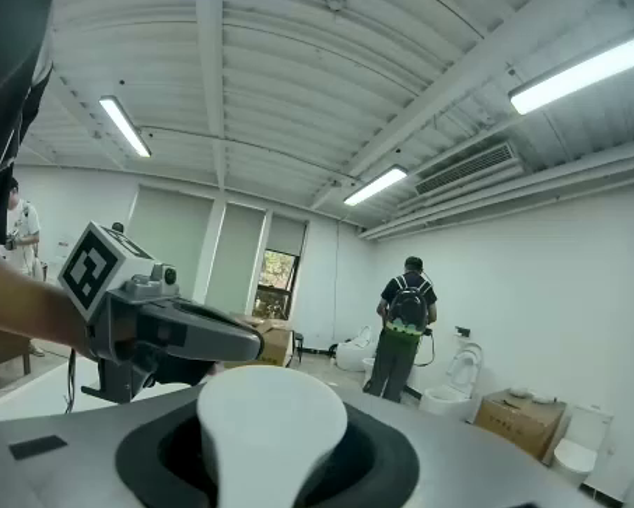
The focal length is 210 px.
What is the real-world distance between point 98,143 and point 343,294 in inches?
209.42

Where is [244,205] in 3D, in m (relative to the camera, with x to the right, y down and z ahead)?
(-1.410, -1.002, 3.990)

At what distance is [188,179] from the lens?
132.13 inches

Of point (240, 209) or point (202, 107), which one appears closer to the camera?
point (202, 107)

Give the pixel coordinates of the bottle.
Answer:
(266, 440)

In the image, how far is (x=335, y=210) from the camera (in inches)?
169.76

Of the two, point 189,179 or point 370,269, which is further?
point 370,269

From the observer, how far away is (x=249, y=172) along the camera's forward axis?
3.45 meters

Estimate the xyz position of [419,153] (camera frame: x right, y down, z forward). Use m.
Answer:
(1.212, -1.176, 2.352)

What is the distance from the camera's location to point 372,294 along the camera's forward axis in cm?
448.8

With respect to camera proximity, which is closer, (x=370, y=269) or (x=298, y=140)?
(x=298, y=140)

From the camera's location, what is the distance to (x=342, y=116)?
208.0 cm

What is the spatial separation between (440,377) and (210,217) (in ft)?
15.10

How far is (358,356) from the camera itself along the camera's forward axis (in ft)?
11.28

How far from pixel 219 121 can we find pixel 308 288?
3.28 m

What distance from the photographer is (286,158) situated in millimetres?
2969

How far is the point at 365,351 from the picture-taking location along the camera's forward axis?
3.42m

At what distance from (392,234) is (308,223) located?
68.03 inches
